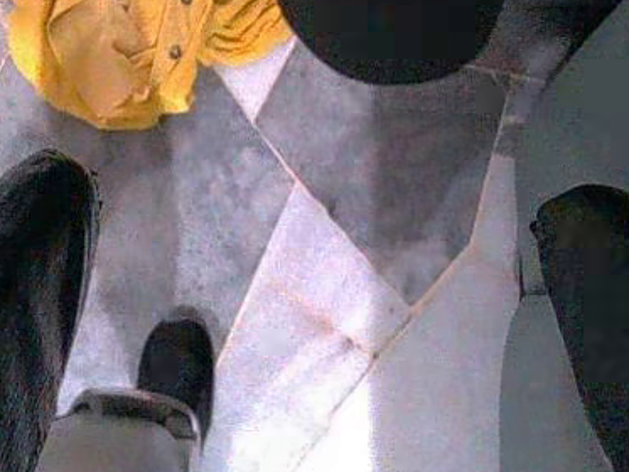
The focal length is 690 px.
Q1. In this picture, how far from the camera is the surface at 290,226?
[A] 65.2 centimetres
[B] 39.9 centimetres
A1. [A] 65.2 centimetres

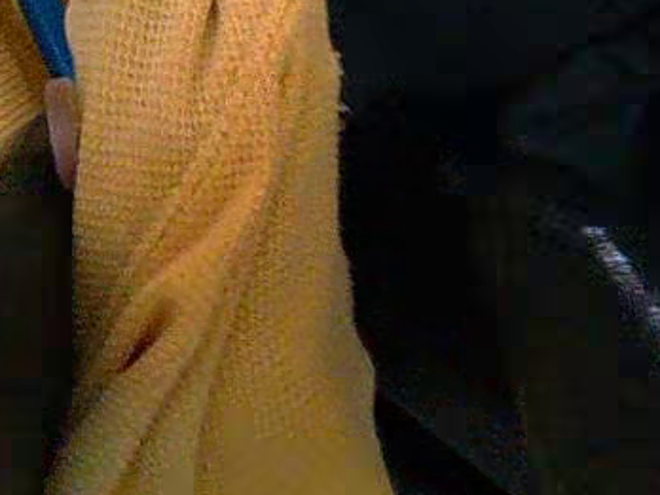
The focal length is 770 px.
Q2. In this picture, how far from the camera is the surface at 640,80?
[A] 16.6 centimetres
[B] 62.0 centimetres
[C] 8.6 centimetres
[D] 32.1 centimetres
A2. [C] 8.6 centimetres

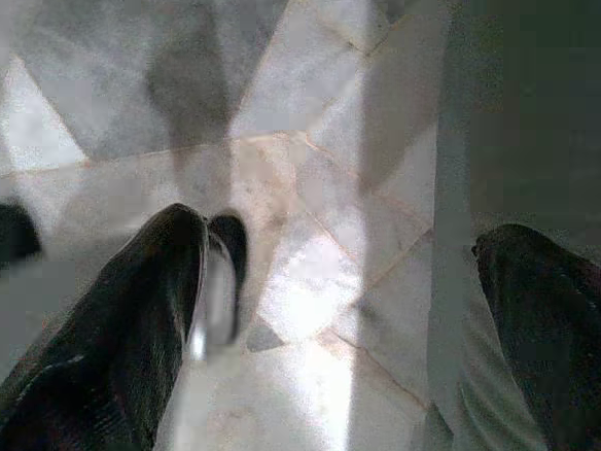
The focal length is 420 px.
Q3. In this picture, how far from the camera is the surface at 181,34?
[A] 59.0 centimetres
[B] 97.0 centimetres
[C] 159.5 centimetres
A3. [A] 59.0 centimetres

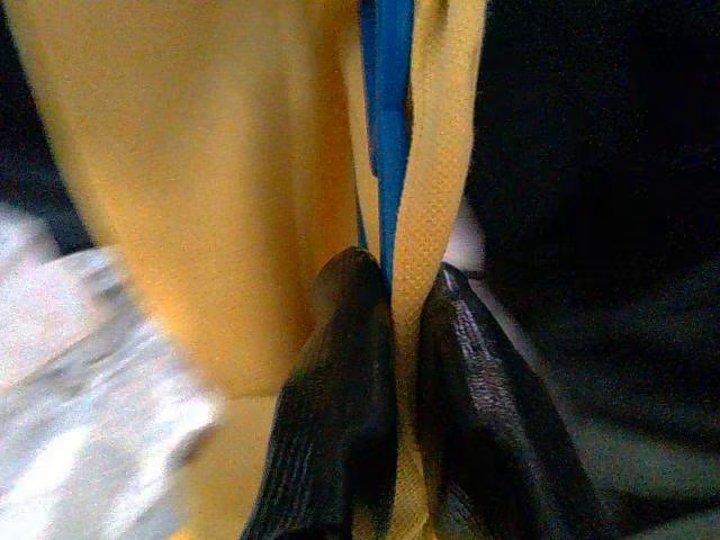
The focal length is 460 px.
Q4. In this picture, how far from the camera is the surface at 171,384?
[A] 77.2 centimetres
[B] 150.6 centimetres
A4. [A] 77.2 centimetres

